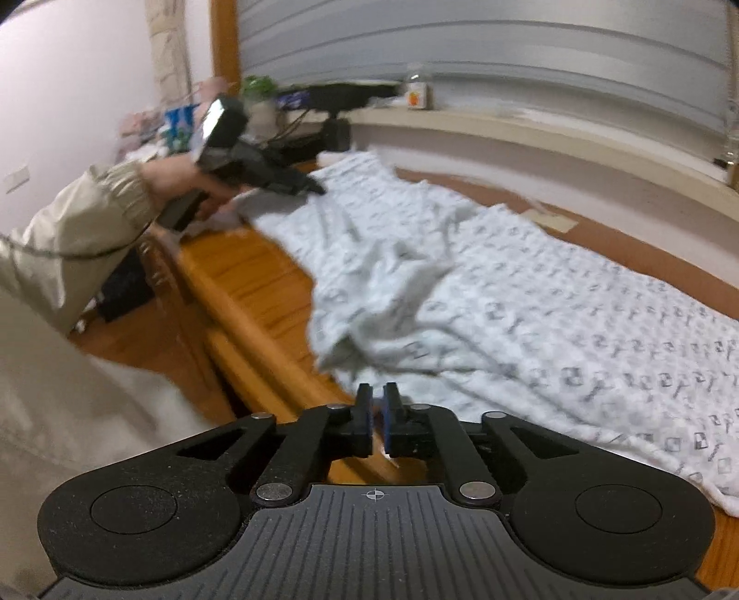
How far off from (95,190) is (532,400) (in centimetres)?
47.6

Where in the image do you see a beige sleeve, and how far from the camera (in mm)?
(83, 217), 285 mm

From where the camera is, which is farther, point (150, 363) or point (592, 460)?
point (150, 363)

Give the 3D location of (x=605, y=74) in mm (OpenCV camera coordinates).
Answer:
(323, -338, 315)

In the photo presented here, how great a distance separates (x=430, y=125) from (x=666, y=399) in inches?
18.43

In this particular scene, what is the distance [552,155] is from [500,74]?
17.7 centimetres

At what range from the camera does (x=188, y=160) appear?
1.098ft

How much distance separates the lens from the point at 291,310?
26.3cm

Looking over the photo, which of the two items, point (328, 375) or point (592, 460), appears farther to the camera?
point (328, 375)

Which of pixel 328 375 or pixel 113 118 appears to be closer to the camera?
pixel 328 375

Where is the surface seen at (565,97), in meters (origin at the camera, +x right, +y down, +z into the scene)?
(0.290, -0.331, 0.393)

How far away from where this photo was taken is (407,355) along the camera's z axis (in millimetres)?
205

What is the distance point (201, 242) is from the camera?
0.382m

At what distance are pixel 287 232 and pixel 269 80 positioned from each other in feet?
1.952

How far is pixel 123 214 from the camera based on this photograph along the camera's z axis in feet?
1.066

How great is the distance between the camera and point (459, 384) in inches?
7.48

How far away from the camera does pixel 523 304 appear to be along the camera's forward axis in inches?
9.50

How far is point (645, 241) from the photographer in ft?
1.118
